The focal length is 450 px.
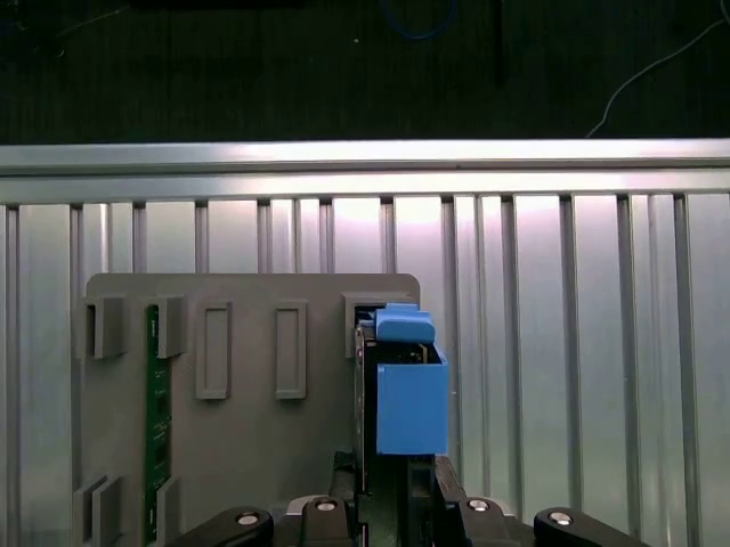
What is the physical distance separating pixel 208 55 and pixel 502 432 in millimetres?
1122

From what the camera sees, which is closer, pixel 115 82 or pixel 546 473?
pixel 546 473

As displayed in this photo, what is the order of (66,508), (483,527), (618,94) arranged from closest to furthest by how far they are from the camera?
(483,527), (66,508), (618,94)

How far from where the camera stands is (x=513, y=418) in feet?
0.971

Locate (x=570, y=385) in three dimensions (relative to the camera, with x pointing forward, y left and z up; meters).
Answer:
(0.298, -0.136, -0.071)

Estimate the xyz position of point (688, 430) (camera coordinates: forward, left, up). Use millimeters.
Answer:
(301, -218, -102)

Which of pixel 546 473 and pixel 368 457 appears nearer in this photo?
pixel 368 457

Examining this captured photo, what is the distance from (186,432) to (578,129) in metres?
1.187

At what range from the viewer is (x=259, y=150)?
29.0 centimetres

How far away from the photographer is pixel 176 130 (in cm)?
107.4

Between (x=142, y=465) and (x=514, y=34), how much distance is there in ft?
4.119

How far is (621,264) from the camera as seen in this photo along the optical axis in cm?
30.2

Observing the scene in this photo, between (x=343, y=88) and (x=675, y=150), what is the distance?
3.029 feet

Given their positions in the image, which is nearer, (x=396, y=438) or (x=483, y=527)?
(x=483, y=527)

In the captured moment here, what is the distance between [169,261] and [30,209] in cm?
9.4

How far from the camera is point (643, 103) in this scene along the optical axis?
45.73 inches

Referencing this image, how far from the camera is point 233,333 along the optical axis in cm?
27.8

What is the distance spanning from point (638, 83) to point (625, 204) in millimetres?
1109

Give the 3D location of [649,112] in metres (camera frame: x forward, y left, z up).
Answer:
(1.162, -0.739, 0.435)

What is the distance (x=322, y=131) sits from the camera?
1094 millimetres

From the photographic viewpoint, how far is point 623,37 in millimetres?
1164

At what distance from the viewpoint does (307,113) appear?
1093mm

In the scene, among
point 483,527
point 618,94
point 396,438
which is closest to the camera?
point 483,527
